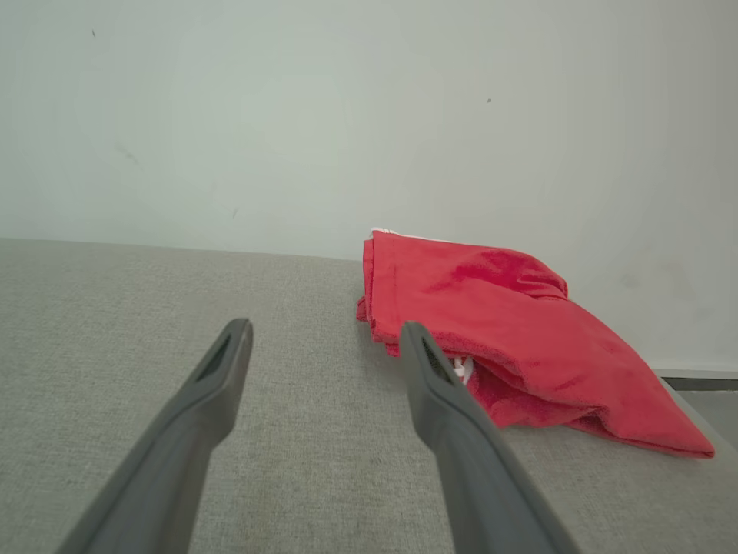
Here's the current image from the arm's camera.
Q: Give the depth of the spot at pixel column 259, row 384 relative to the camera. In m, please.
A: ~0.251 metres.
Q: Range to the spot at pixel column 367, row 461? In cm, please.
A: ~22.1 centimetres.
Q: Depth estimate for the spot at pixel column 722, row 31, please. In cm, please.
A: ~56.6 centimetres.
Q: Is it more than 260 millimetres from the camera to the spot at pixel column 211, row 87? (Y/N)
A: Y.
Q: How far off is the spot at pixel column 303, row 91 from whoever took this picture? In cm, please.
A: ~54.0 centimetres.
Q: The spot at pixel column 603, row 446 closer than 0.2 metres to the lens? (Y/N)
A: N.
